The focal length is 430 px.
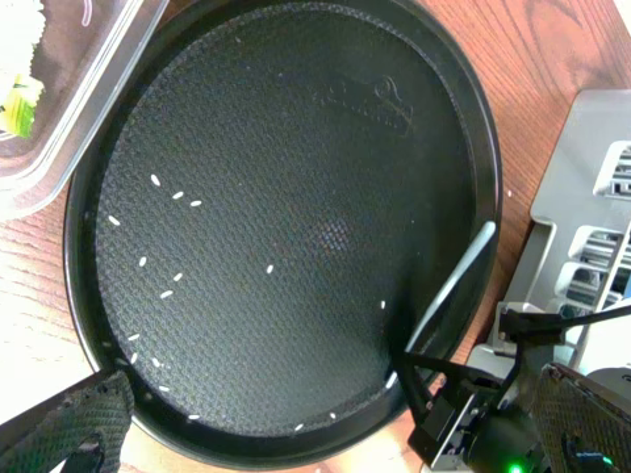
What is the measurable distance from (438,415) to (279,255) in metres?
0.156

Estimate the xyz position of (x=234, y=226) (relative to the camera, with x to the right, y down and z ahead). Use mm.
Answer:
(-52, -6, 281)

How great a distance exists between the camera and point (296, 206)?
303mm

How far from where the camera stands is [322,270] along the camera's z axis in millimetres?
326

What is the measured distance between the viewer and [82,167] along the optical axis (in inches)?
8.74

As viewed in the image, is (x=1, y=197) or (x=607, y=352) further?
(x=607, y=352)

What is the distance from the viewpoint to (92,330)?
0.809 feet

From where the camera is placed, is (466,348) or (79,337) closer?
(79,337)

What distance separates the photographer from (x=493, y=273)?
17.86 inches

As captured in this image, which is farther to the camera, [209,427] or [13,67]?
[209,427]

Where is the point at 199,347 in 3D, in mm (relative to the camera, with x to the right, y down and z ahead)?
(-76, 73, 284)

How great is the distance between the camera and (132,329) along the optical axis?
0.847 ft

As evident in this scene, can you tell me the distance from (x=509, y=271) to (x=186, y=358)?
0.358 meters

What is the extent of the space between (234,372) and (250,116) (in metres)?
0.175

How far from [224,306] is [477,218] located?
259 millimetres

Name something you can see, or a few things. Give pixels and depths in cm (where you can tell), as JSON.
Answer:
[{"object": "clear tub", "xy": [69, 132]}, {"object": "spoon", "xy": [451, 281], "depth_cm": 39.0}]

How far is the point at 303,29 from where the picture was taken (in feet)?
0.912

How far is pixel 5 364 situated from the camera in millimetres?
236
